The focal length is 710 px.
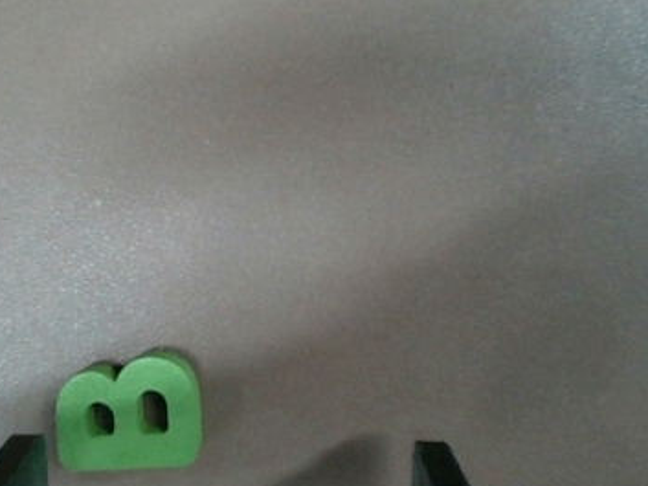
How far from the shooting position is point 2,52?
0.515 ft

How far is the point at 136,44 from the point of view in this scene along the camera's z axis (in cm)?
15.9

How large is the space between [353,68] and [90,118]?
0.06 metres

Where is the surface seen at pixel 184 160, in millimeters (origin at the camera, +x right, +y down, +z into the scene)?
(-32, -19, 162)

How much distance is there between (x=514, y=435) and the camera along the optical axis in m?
0.17

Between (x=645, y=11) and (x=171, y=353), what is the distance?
13.5cm

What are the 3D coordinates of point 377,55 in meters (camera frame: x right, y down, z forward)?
(0.012, -0.043, 0.163)

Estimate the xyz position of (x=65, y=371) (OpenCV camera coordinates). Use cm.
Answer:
(-6.0, 3.0, 16.3)

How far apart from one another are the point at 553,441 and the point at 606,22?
0.10 m

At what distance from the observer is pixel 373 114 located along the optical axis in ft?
0.54

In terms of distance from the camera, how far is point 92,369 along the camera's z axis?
6.24 inches

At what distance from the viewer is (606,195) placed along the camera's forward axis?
0.17m

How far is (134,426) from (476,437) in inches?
3.10

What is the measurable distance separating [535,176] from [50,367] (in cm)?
12.1

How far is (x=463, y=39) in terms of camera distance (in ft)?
0.54

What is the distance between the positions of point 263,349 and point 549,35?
0.10 meters

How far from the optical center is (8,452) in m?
0.15

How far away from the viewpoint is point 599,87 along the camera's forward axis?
0.550 feet
